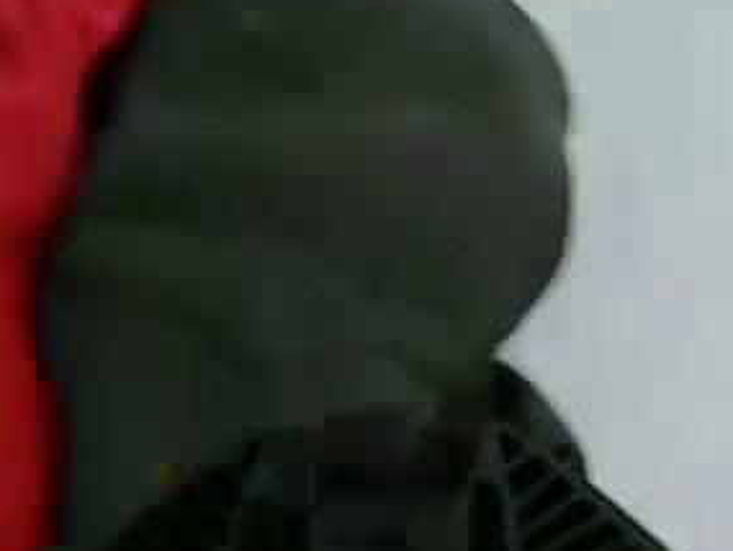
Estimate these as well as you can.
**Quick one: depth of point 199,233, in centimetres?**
Approx. 22.5 centimetres

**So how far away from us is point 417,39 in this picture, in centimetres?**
Approx. 23.5 centimetres

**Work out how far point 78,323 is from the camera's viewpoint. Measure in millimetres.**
Approx. 222 millimetres

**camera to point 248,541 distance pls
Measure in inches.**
Approx. 4.6 inches

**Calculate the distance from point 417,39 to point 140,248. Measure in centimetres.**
Approx. 7.0 centimetres

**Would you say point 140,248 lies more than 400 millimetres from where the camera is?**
No

